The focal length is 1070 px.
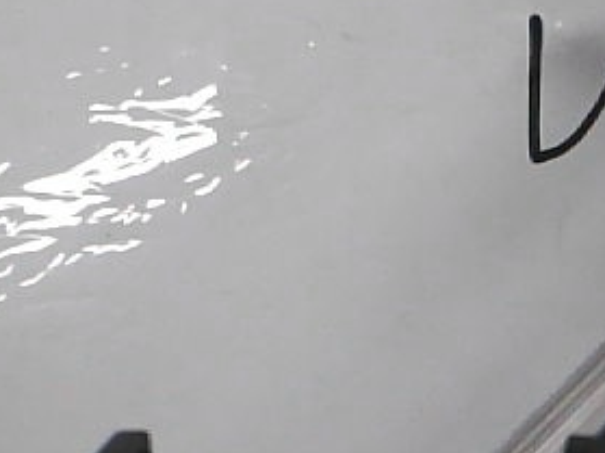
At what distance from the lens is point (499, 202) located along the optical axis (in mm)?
305

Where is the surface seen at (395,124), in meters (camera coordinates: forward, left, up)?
(0.290, -0.025, 0.028)

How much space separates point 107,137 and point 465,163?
4.00 inches

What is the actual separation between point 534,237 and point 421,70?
0.060 metres

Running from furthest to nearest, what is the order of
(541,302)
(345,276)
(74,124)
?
(541,302) > (345,276) > (74,124)

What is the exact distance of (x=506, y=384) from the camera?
306 mm

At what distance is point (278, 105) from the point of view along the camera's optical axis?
27.6 cm

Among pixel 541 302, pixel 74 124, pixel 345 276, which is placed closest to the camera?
pixel 74 124

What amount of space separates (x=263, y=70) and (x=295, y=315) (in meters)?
0.064

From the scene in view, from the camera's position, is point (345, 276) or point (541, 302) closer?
point (345, 276)

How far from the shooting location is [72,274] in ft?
0.834

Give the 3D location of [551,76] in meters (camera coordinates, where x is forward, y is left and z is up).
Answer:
(0.312, -0.074, 0.044)

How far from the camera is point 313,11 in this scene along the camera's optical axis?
0.916 ft

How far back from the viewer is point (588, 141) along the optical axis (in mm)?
318

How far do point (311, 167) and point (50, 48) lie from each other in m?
0.072

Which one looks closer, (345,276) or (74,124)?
(74,124)

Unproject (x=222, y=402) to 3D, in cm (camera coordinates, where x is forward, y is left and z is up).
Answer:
(27.0, 2.0, -4.4)

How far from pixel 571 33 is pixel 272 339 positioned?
130 millimetres

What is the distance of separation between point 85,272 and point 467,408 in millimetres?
115

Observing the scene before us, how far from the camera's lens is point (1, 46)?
246 mm

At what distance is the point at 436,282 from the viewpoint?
29.6 centimetres

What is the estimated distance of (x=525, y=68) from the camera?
308 millimetres
